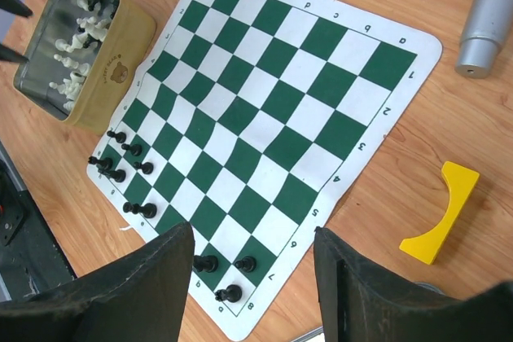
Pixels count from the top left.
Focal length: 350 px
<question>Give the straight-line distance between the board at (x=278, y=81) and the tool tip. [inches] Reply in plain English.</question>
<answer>Measured from the fingertips, the board at (x=278, y=81) is 10 inches away.</answer>
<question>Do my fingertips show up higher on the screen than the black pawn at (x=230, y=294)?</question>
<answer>Yes.</answer>
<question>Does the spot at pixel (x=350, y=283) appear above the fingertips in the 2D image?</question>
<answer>No.</answer>
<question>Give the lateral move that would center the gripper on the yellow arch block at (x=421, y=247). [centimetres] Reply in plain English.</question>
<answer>The arm's lateral step to align the jaws with the yellow arch block at (x=421, y=247) is 12 centimetres to the right.</answer>
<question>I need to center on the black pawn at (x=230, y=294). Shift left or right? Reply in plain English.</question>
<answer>To line up with the black pawn at (x=230, y=294), the gripper must shift left.</answer>
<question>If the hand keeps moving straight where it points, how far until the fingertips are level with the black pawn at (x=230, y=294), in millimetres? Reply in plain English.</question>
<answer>The along-axis distance from the fingertips to the black pawn at (x=230, y=294) works out to 58 millimetres.</answer>
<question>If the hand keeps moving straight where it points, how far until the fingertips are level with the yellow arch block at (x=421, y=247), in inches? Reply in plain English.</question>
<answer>The approach-axis offset between the TCP and the yellow arch block at (x=421, y=247) is 2 inches.</answer>
